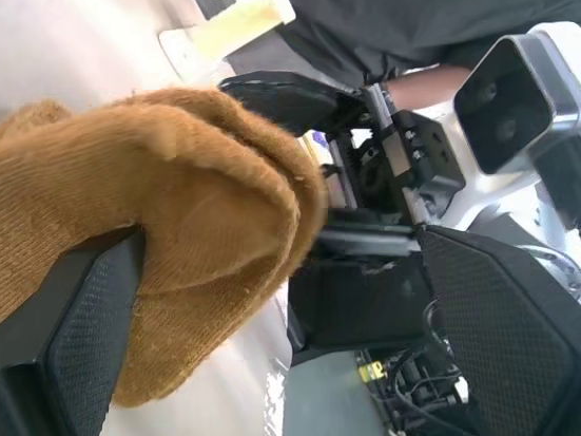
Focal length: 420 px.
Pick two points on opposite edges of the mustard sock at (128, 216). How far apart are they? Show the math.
Real size ≈ 9.5 cm
Opposite edges: (20, 110), (241, 326)
Apparent size = sqrt((241 - 20)^2 + (326 - 110)^2) = 309 px
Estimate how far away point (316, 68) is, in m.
0.781
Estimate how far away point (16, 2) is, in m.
0.172
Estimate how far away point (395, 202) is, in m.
0.172
